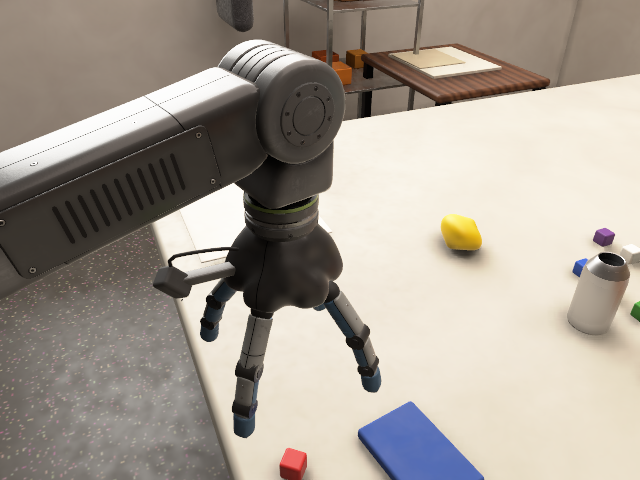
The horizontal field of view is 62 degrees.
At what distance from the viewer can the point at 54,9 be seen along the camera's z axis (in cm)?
277.0

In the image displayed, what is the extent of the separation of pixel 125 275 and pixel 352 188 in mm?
1488

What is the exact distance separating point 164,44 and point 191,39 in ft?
0.52

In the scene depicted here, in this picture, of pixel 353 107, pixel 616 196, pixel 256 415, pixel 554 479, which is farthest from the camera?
pixel 353 107

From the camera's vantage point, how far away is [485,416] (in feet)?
2.59

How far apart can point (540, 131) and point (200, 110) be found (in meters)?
1.62

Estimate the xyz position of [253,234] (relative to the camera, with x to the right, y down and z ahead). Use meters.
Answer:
(-0.053, -0.004, 0.423)

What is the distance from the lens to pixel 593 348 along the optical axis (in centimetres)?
90.7

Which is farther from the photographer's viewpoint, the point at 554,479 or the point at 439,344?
the point at 439,344

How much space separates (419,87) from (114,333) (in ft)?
5.60

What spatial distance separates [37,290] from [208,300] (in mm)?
2191

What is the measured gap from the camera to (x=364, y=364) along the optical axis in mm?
473

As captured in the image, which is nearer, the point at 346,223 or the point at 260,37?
the point at 346,223

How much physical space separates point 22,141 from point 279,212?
3.17m

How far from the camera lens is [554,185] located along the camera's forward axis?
4.592 feet

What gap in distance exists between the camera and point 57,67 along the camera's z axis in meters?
2.91

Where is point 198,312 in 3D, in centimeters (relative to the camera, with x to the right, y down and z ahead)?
(-22.3, 13.3, 97.9)

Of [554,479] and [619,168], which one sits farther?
[619,168]

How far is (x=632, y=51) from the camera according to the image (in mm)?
3782

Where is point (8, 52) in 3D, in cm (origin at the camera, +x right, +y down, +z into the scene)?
(-163.1, -98.2, 278.6)

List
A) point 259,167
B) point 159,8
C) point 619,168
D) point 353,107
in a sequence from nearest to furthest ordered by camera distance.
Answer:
point 259,167
point 619,168
point 159,8
point 353,107

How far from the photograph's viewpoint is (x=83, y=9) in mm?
2822

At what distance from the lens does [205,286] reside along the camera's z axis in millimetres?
1042
